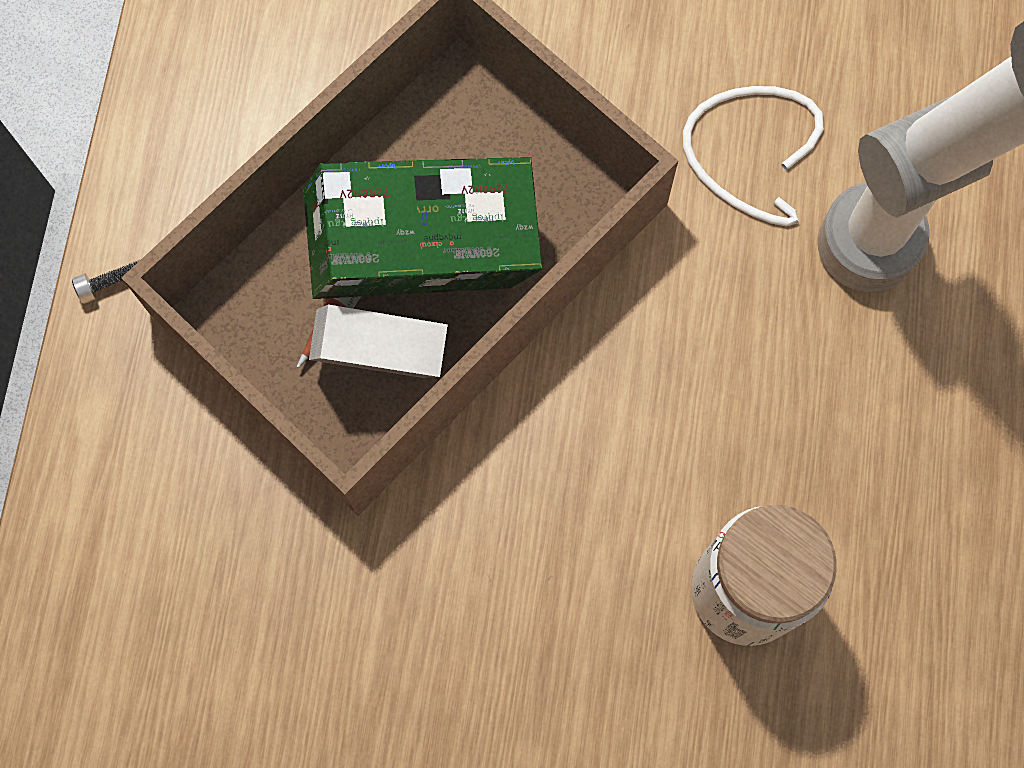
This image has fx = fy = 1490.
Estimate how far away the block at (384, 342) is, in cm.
94.4
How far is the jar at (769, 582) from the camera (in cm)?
81.7
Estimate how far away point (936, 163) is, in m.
0.822
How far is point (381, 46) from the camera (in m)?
0.979
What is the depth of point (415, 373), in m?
0.944
